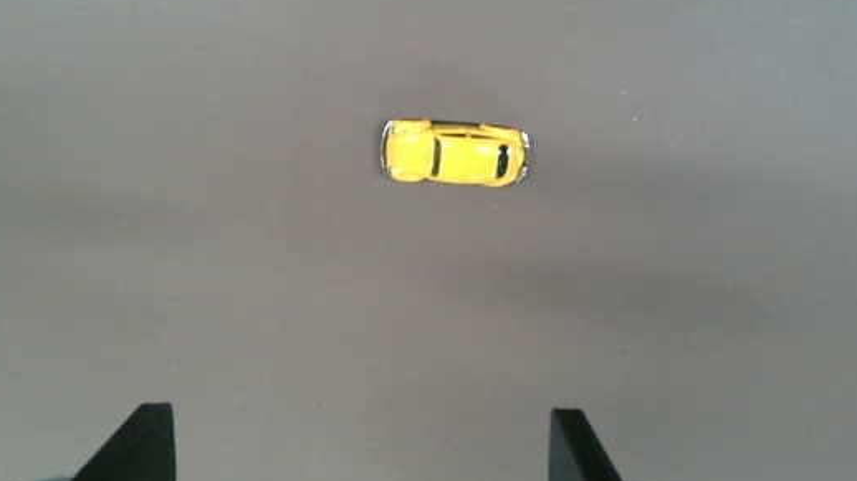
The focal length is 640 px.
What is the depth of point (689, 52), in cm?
48.6
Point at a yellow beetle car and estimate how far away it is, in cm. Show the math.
Pixel: (450, 152)
Edges: (380, 148), (527, 156)
Size in pixels = √((527 - 380)² + (156 - 148)²) = 147 px
Real size ≈ 11.2 cm
Depth = focal length × real size / size in pixels = 640 × 11.2 / 147 = 48.8 cm
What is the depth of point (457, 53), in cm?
48.4
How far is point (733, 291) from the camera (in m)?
0.538
